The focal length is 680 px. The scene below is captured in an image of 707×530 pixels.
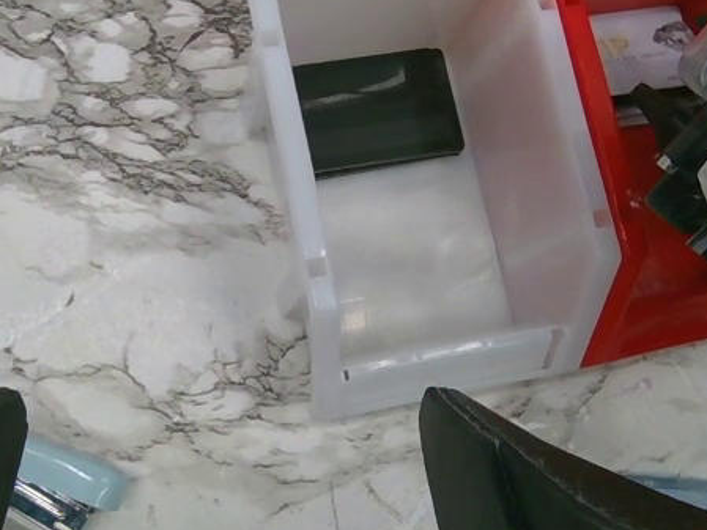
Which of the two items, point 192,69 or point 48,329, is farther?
point 192,69

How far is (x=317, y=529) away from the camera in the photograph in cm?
30.2

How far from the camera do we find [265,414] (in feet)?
1.006

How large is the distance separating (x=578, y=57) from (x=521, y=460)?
0.221 meters

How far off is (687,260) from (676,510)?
307 mm

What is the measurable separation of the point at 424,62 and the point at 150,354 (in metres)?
0.195

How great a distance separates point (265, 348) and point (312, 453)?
53 millimetres

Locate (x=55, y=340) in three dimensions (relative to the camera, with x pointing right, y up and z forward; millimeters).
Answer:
(-135, -34, 292)

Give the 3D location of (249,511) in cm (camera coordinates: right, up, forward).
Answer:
(-4.7, -11.1, 29.6)

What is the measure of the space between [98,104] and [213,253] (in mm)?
91

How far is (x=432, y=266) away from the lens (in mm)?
337

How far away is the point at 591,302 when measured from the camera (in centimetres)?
28.5

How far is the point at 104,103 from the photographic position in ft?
1.051

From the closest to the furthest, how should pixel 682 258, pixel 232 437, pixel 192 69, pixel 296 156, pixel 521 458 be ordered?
pixel 521 458
pixel 296 156
pixel 232 437
pixel 192 69
pixel 682 258

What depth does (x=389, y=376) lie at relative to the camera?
11.03 inches

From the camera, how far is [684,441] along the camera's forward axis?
35.0 centimetres

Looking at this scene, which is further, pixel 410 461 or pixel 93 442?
pixel 410 461

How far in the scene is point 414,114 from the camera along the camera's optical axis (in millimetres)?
345

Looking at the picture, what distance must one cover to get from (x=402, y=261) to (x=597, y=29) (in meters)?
0.154

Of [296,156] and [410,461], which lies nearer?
[296,156]

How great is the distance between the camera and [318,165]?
32.8 centimetres

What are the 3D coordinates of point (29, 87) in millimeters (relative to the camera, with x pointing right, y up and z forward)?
(-155, 85, 314)

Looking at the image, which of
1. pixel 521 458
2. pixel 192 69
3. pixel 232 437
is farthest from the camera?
pixel 192 69
